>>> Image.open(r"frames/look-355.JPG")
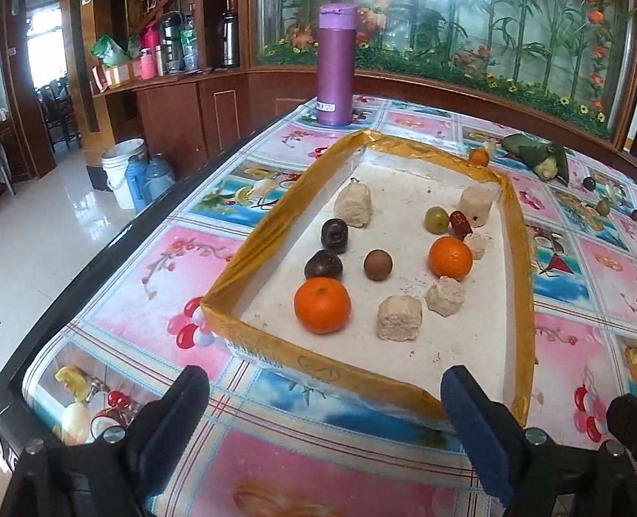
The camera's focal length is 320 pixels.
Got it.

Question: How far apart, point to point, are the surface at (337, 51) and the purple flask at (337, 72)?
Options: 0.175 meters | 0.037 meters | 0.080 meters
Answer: 0.037 meters

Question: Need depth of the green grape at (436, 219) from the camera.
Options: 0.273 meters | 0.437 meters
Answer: 0.273 meters

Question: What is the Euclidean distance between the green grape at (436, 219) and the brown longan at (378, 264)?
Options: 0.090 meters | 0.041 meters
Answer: 0.090 meters

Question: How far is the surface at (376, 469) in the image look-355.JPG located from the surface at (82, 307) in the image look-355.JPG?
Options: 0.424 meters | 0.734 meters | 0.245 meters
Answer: 0.245 meters

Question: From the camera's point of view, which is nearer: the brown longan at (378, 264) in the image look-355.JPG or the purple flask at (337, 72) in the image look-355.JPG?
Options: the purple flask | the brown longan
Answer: the brown longan

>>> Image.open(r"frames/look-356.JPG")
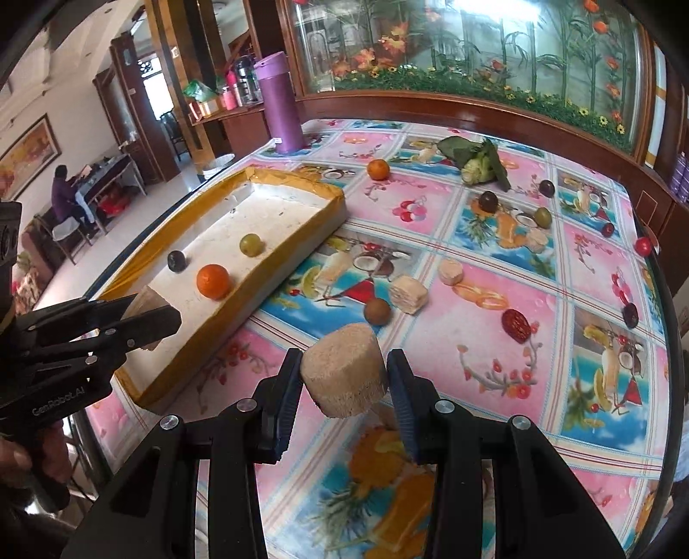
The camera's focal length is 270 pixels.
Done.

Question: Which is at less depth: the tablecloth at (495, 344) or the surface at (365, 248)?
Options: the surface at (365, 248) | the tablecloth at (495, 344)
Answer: the tablecloth at (495, 344)

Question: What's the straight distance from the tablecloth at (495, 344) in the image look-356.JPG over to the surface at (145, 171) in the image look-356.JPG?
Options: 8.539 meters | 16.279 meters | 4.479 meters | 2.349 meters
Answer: 4.479 meters

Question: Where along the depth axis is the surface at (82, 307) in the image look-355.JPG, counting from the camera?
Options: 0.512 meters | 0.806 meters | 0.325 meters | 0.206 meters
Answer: 0.206 meters

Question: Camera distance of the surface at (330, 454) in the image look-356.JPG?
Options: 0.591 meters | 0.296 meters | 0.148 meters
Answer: 0.148 meters

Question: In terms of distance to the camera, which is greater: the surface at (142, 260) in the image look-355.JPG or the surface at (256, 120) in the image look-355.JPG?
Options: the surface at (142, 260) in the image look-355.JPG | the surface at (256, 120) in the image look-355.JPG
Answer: the surface at (256, 120) in the image look-355.JPG

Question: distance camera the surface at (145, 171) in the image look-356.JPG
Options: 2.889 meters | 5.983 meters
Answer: 2.889 meters

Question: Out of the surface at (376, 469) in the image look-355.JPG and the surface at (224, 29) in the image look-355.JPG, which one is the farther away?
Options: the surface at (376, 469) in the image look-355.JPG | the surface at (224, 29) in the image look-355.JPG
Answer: the surface at (224, 29) in the image look-355.JPG

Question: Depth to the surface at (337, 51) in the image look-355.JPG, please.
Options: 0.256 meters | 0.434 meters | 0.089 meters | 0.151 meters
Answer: 0.434 meters

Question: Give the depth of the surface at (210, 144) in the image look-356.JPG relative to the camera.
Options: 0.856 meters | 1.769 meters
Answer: 1.769 meters

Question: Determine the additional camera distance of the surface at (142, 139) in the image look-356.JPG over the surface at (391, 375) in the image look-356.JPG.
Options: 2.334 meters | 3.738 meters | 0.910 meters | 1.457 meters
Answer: 2.334 meters

